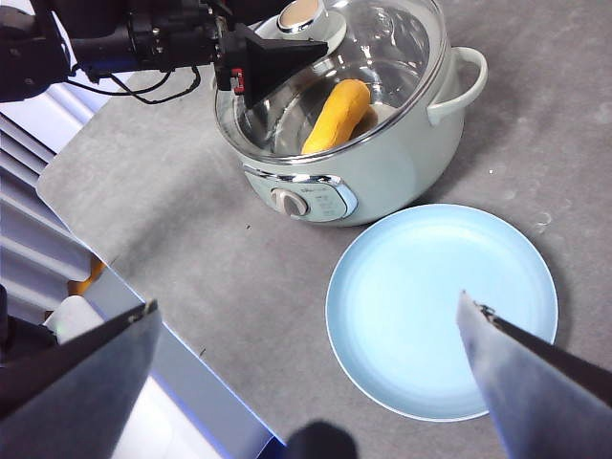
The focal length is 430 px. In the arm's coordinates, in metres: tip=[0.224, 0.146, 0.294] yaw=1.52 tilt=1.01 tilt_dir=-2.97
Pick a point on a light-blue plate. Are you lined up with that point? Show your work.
Light-blue plate: pixel (398, 279)
Going straight down, the gripper lands at: (424, 446)
Error right in the picture ≈ -0.002 m
Error up in the picture ≈ 0.147 m
Picture right, in the arm's axes = (cos(yaw), sin(yaw)) = (cos(1.52), sin(1.52)) = (0.051, 0.999)
Picture up, in the arm's axes = (-sin(yaw), cos(yaw)) = (-0.999, 0.051)
Move = error right * picture right + error up * picture up = -0.002 * (0.051, 0.999) + 0.147 * (-0.999, 0.051) = (-0.147, 0.005) m
New position = tip + move = (0.224, 0.146) + (-0.147, 0.005) = (0.077, 0.151) m
Distance to move = sqrt((-0.147)^2 + 0.005^2) = 0.147 m
Lined up (within 0.02 m)? 0.147 >= 0.02, so no
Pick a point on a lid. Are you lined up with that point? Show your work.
Lid: pixel (392, 45)
Going straight down, the gripper lands at: (424, 446)
Error right in the picture ≈ 0.033 m (measured parallel to the ground, though from here the point appears left of the landing spot)
Error up in the picture ≈ 0.380 m
Picture right, in the arm's axes = (cos(yaw), sin(yaw)) = (cos(1.52), sin(1.52)) = (0.051, 0.999)
Picture up, in the arm's axes = (-sin(yaw), cos(yaw)) = (-0.999, 0.051)
Move = error right * picture right + error up * picture up = 0.033 * (0.051, 0.999) + 0.380 * (-0.999, 0.051) = (-0.378, 0.052) m
New position = tip + move = (0.224, 0.146) + (-0.378, 0.052) = (-0.154, 0.198) m
Distance to move = sqrt((-0.378)^2 + 0.052^2) = 0.382 m
Lined up (within 0.02 m)? 0.382 >= 0.02, so no
